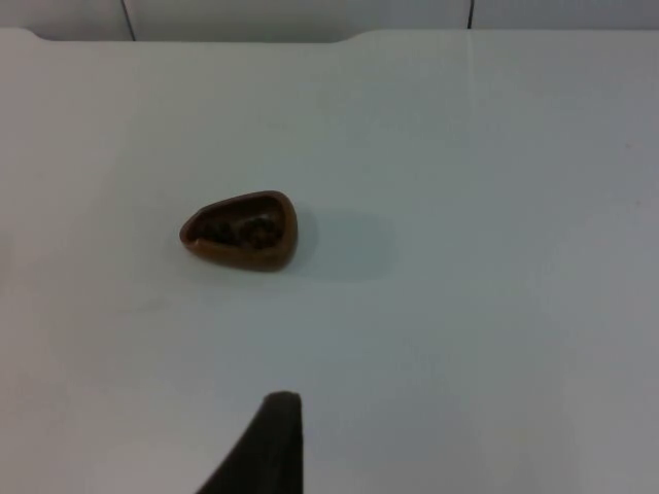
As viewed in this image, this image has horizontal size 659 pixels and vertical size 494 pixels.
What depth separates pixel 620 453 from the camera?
393 millimetres

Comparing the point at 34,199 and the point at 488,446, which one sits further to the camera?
the point at 34,199

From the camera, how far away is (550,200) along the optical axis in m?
0.538

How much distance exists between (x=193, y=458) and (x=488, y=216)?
0.303 meters

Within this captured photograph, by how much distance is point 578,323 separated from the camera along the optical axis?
0.456m

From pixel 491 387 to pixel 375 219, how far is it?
17.6 centimetres

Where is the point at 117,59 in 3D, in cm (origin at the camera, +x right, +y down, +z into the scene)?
(-23.5, -23.0, 70.6)

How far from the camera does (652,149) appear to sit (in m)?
0.574

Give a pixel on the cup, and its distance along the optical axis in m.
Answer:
[242, 230], 0.518 m

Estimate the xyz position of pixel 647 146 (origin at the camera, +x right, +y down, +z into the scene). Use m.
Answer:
(0.290, -0.108, 0.577)

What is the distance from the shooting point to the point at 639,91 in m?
0.630

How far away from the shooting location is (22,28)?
2.477ft

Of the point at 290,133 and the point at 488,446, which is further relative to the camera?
the point at 290,133

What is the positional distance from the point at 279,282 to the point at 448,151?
21.3 cm

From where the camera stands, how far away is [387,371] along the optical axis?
0.437 metres

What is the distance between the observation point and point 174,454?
15.94 inches

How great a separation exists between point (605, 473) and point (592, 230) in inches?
8.16

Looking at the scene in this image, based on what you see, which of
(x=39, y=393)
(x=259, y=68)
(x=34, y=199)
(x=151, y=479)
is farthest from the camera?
(x=259, y=68)
